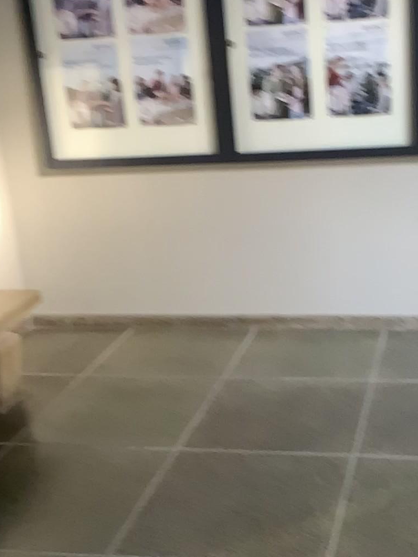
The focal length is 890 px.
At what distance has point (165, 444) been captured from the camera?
3391 mm

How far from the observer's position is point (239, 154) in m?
4.38

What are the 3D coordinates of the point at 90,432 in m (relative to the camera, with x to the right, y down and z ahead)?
(-0.47, 0.61, 3.56)

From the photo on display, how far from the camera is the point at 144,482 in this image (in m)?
3.13

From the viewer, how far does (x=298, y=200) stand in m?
4.40

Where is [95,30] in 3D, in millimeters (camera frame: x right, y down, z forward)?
(-551, -1208, 4401)

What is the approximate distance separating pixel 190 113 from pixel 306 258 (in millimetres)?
921

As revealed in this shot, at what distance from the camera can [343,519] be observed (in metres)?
2.78

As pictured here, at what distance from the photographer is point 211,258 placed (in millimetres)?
4606

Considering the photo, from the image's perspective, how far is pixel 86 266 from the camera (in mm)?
4814

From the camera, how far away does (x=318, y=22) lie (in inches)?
162

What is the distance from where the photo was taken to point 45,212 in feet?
15.7

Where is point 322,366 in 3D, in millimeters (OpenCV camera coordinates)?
(515, 396, 3978)

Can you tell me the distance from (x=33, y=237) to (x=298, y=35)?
1.78m
